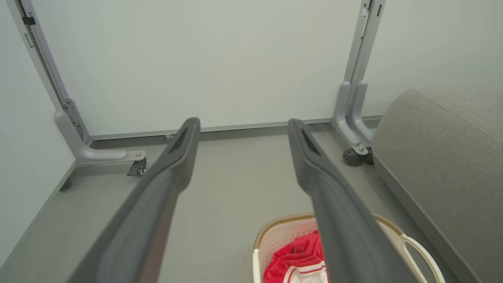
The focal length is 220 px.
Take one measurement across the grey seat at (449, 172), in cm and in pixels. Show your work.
True size ≈ 42.3 cm
Endpoints: (449, 84), (449, 266)
Apparent size = 266 − 84 = 182 px
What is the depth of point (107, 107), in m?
0.796
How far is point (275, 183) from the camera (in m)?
0.759
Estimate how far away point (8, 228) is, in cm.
46.3
